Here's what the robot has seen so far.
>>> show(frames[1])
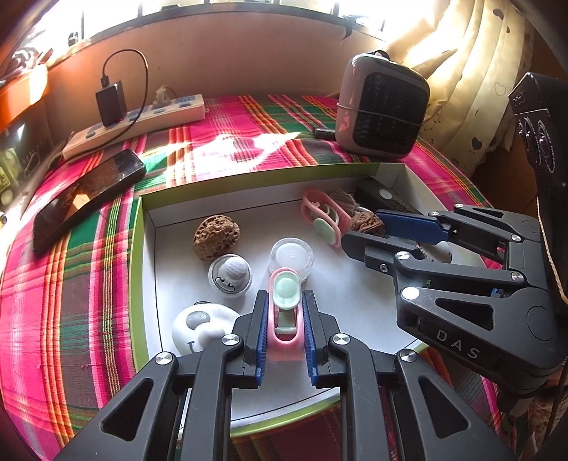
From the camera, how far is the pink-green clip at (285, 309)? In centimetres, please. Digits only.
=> 10.2
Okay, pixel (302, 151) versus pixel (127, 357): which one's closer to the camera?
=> pixel (127, 357)
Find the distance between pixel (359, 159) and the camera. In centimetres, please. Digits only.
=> 25.1
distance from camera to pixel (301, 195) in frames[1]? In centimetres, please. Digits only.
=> 18.1
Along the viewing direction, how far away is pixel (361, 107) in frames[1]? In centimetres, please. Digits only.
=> 20.5
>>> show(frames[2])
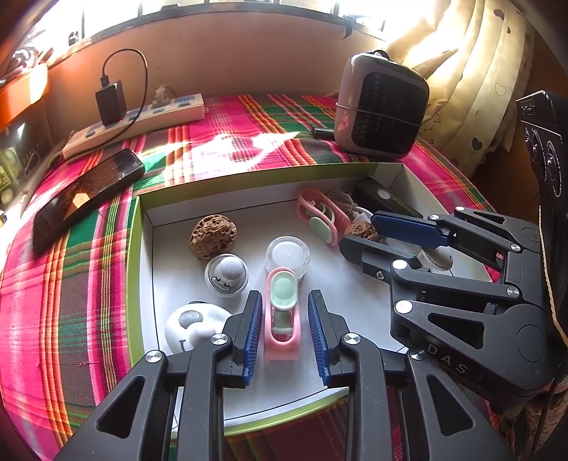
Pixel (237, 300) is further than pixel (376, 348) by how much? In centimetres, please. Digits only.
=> 5.7
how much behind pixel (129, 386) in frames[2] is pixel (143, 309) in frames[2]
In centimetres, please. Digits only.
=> 5.1
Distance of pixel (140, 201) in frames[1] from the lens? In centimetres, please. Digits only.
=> 12.3
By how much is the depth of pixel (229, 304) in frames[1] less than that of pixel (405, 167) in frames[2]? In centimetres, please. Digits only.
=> 6.9
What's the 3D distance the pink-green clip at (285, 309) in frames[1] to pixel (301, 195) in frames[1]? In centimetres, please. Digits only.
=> 10.4
